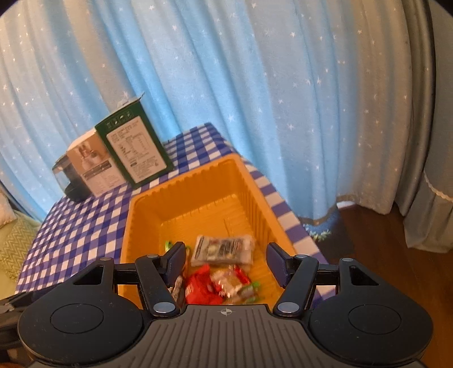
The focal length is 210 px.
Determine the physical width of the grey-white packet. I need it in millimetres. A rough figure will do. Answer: Around 39 mm
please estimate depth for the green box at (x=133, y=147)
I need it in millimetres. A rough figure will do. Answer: Around 469 mm
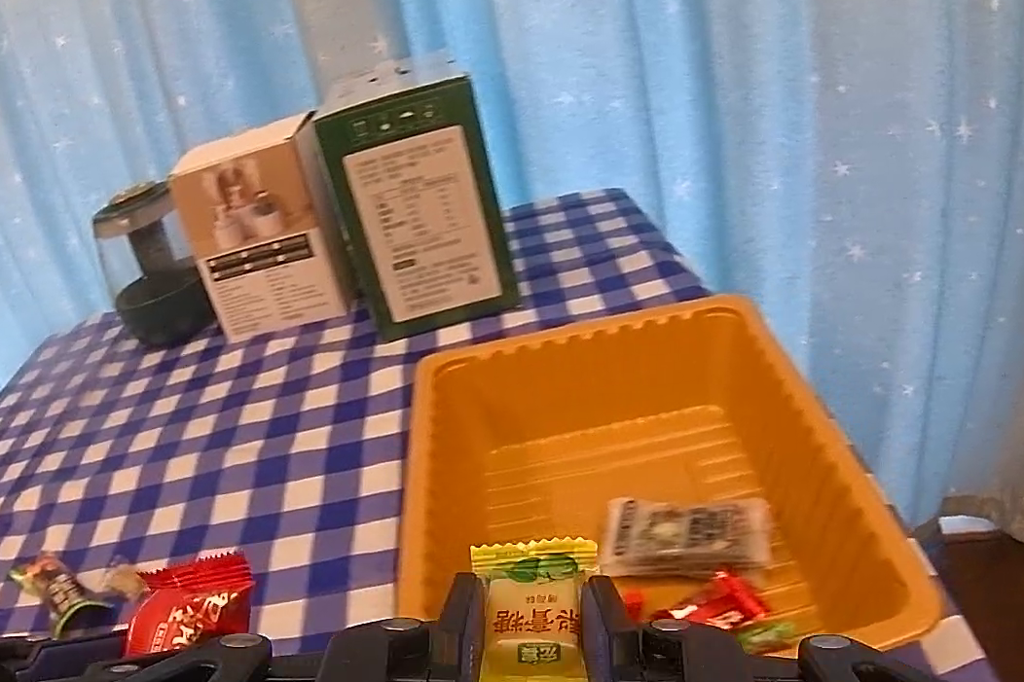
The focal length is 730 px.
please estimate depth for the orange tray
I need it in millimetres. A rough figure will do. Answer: Around 453 mm
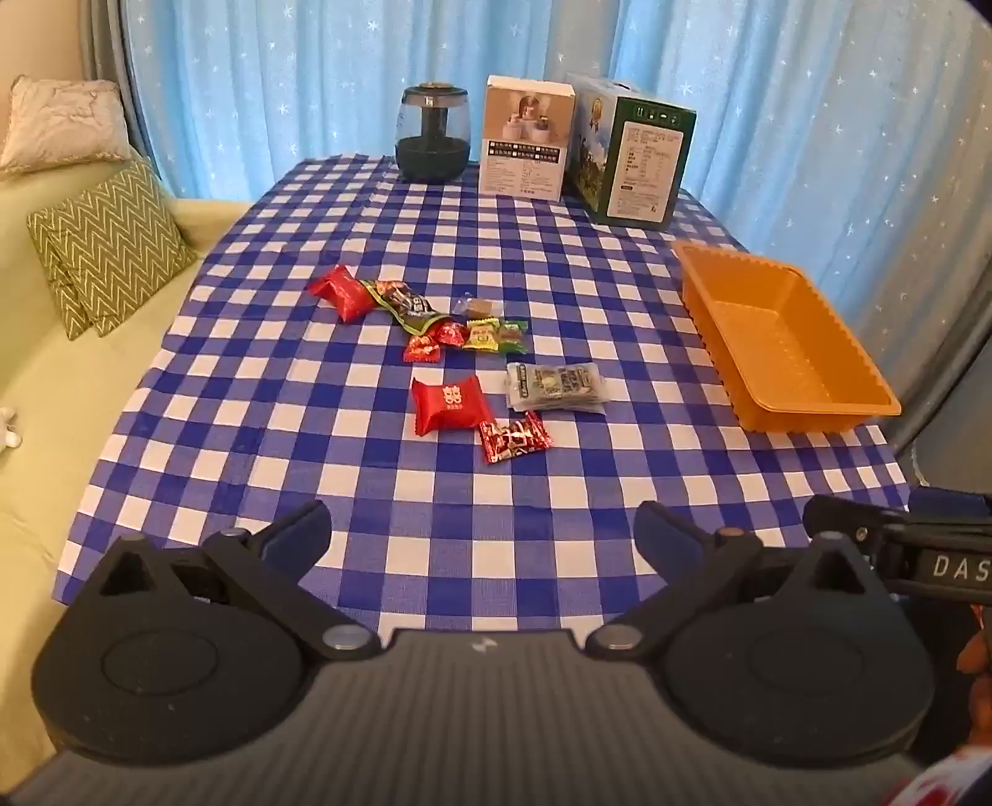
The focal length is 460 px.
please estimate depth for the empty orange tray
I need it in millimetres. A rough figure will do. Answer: Around 487 mm
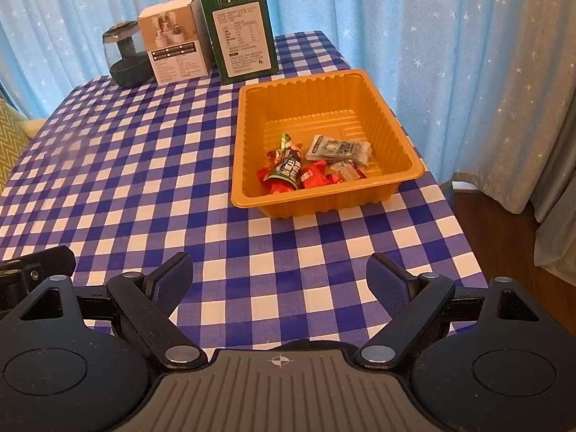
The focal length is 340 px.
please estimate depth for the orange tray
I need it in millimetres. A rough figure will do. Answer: Around 396 mm
